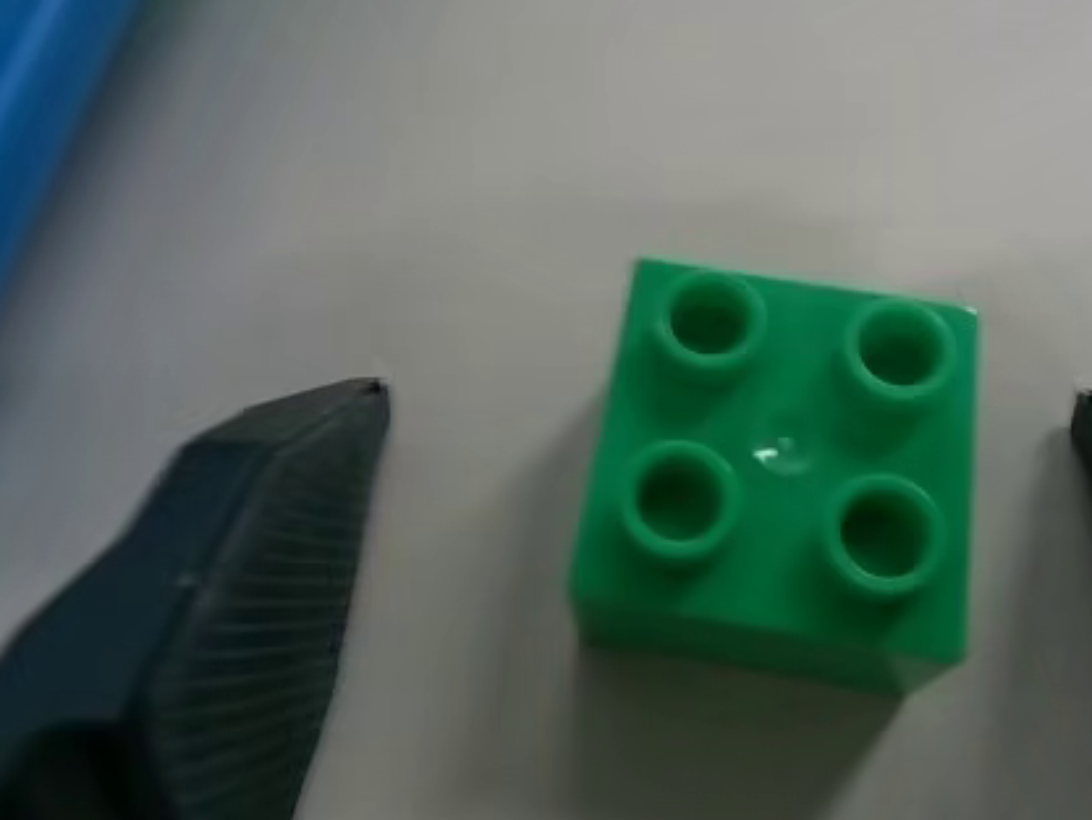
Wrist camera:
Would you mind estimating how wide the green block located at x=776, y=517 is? 3.1 cm.
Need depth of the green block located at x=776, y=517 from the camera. 8.6 cm.
